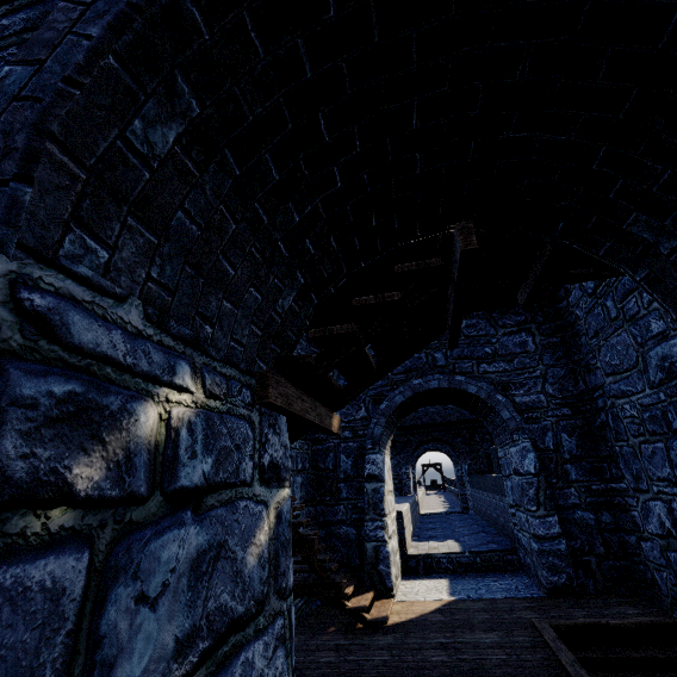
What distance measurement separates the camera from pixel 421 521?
16.5 m

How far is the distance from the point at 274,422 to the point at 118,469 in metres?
1.40

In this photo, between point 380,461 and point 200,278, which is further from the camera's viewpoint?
point 380,461

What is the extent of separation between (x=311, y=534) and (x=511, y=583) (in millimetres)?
5590

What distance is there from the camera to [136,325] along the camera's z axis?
1460 mm

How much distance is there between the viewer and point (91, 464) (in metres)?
1.17

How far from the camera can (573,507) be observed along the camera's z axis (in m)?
7.17

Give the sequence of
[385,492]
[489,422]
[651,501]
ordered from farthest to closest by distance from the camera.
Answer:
[489,422] → [385,492] → [651,501]

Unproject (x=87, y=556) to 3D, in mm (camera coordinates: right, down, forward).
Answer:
(-723, 631, 1109)

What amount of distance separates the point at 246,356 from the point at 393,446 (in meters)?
18.5

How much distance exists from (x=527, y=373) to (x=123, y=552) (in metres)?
8.50

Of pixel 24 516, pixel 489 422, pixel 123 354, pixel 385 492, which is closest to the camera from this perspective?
pixel 24 516

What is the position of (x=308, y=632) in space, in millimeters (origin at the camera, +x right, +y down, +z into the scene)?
(-487, 4815, 6104)

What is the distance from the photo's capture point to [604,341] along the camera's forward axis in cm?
669

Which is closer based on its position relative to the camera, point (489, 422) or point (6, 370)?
point (6, 370)

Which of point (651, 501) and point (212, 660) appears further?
point (651, 501)

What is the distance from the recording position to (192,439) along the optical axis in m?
1.69

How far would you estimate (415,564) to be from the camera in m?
9.18

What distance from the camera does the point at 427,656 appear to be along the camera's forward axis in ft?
16.0

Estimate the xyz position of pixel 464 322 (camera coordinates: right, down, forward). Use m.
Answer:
(2.99, -0.36, 8.93)

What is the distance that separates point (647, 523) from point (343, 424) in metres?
5.77

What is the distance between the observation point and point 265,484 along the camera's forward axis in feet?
7.66

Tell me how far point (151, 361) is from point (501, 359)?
822 centimetres
